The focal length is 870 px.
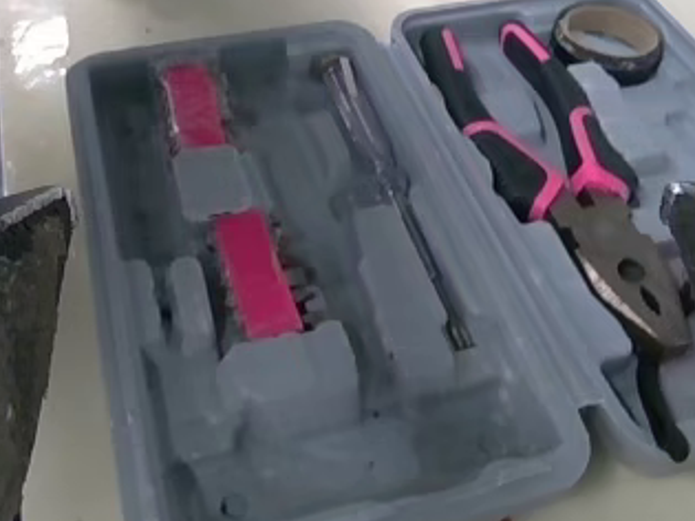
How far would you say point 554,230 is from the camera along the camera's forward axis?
28.0 cm

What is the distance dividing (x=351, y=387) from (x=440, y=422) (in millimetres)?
26

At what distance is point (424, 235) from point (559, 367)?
61 mm

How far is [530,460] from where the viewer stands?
23.2cm

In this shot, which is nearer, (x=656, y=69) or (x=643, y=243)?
(x=643, y=243)

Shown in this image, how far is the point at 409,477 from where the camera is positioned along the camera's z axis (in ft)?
0.779

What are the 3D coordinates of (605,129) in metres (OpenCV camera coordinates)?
(0.093, -0.048, 0.315)

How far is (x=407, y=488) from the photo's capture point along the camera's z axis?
23.5 centimetres

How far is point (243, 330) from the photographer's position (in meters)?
0.252

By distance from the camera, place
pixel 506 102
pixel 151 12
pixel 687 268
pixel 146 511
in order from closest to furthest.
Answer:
pixel 687 268
pixel 146 511
pixel 506 102
pixel 151 12

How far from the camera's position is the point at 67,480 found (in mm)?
234

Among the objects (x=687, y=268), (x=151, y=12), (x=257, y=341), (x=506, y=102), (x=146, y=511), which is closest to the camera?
(x=687, y=268)

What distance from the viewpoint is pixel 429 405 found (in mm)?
248

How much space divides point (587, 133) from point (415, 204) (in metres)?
0.068

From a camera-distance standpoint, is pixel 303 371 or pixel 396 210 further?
pixel 396 210

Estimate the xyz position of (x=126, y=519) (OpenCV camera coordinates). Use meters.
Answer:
(-0.054, 0.063, 0.216)

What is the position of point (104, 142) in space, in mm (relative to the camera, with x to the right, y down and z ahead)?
(-87, -42, 304)

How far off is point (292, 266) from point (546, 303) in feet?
0.251

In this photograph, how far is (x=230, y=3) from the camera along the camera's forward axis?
37.2 centimetres

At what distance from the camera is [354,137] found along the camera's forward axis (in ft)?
1.013

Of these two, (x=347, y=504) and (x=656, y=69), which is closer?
(x=347, y=504)

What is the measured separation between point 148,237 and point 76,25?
135mm

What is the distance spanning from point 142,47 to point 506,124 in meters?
0.139
